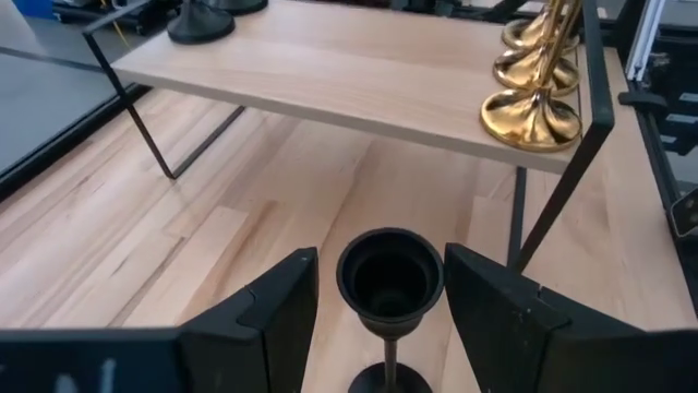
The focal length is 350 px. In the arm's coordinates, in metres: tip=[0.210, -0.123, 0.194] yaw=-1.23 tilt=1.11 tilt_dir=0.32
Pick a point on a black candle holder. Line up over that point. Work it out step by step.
Black candle holder: at (390, 286)
Where the gripper would land: (383, 265)
Offset right in the picture ~ 0.002 m
Offset up in the picture ~ -0.002 m
Picture right, in the arm's axes = (cos(yaw), sin(yaw)) = (cos(-1.23), sin(-1.23)) = (0.334, -0.942)
Picture up, in the arm's axes = (-sin(yaw), cos(yaw)) = (0.942, 0.334)
Move = offset right * picture right + offset up * picture up = 0.002 * (0.334, -0.942) + (-0.002) * (0.942, 0.334) = (-0.001, -0.003) m
Goal = tip + move = (0.210, -0.123) + (-0.001, -0.003) = (0.209, -0.126) m
Length of the move = sqrt((-0.001)**2 + (-0.003)**2) = 0.003 m
Lined up already (within 0.02 m)? 0.003 < 0.02, so yes
